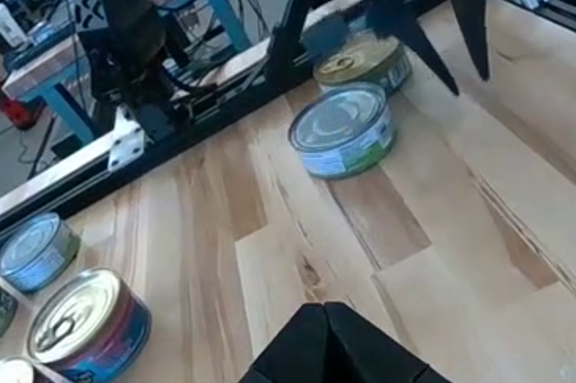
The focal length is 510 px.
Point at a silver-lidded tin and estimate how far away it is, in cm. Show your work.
Pixel: (37, 252)
Opposite edges: (10, 281), (65, 225)
Apparent span = sqrt((65 - 10)^2 + (281 - 225)^2) = 78 px
Physical span: about 7.6 cm
Depth = focal length * physical span / apparent span = 510 * 7.6 / 78 = 49.7 cm
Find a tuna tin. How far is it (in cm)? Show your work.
Pixel: (370, 60)
Opposite edges: (325, 60), (411, 67)
Apparent span = sqrt((411 - 325)^2 + (67 - 60)^2) = 86 px
Physical span: about 8.3 cm
Depth = focal length * physical span / apparent span = 510 * 8.3 / 86 = 49.2 cm
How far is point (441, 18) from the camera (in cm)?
52.0
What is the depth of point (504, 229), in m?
0.30
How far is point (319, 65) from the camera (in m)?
0.50
